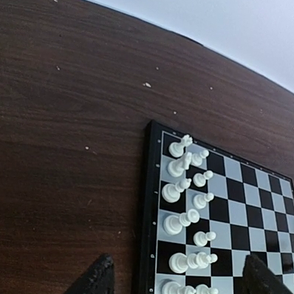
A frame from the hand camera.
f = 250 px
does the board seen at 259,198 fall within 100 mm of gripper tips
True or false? False.
